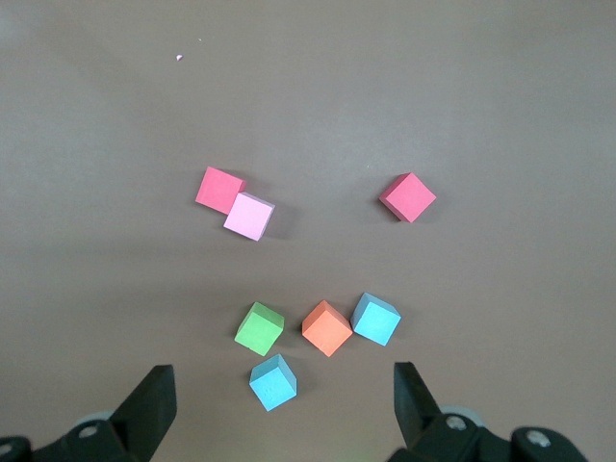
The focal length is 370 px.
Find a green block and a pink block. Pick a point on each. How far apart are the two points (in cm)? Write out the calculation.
Green block: pixel (262, 326), depth ≈ 61.9 cm
Pink block: pixel (407, 197), depth ≈ 59.6 cm
Gap in the image plane ≈ 31.7 cm
Depth gap = 61.9 − 59.6 = 2.3 cm
Distance = √(gap in the image plane² + depth gap²) = √(31.7² + 2.3²) = 31.8 cm
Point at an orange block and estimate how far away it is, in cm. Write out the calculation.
Pixel: (325, 327)
Edge pixels: (310, 314), (342, 343)
Apparent span = √((342 − 310)² + (343 − 314)²) = 43 px
Actual span ≈ 7.3 cm
Depth = focal length × actual span ÷ apparent span = 370 × 7.3 ÷ 43 = 62.8 cm
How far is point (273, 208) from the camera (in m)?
0.61
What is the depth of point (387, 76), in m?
0.63
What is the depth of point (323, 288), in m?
0.67
